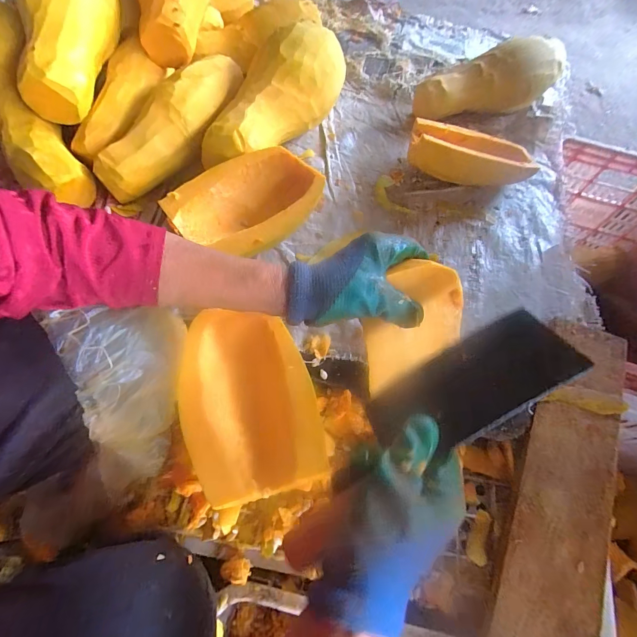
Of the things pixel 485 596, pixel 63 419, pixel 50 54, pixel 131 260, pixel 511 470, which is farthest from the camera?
pixel 50 54

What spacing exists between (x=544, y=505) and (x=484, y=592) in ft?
0.36

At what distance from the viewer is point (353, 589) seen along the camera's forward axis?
184 millimetres

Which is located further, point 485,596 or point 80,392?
point 485,596

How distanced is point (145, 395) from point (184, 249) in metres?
0.14

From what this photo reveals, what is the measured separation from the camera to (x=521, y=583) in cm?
33.6

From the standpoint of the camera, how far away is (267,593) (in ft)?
1.07

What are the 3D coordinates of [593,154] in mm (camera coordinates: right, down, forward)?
(567, -339, 705)

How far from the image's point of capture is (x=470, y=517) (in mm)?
379

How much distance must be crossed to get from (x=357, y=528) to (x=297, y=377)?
183 mm

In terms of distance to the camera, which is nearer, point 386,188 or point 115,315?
point 115,315

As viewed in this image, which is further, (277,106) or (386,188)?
(386,188)

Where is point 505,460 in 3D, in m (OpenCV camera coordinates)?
(0.215, 0.164, 0.393)

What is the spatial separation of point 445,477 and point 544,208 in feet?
1.85

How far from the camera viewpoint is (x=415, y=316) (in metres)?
0.30

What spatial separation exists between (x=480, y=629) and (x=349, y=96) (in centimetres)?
82.8

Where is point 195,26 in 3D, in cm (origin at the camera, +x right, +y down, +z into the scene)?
(-20.3, -48.0, 56.1)

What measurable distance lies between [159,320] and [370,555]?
25.4 cm

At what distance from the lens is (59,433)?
295 mm

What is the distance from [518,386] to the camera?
0.24 meters

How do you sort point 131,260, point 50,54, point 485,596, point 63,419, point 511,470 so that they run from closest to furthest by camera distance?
point 131,260, point 63,419, point 485,596, point 511,470, point 50,54

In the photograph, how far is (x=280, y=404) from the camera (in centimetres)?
37.0

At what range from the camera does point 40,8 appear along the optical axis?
442mm
